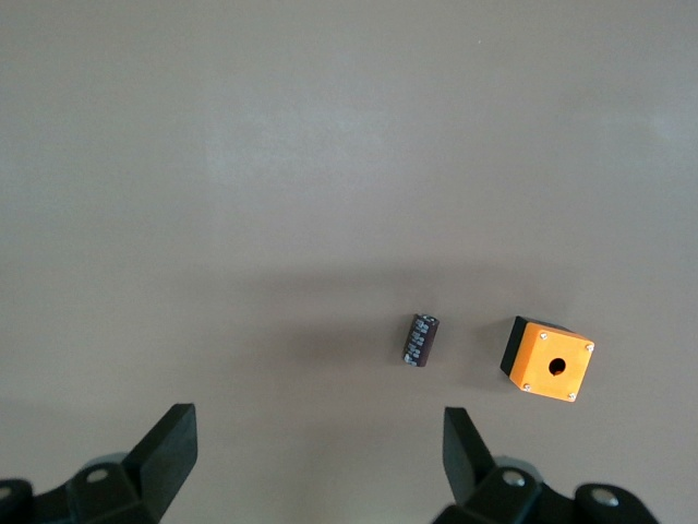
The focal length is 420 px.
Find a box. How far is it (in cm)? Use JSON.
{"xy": [548, 360], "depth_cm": 50.1}
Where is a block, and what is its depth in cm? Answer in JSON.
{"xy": [421, 340], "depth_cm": 52.8}
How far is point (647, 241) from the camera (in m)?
0.548
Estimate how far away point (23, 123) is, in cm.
48.8
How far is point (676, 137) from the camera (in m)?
0.529
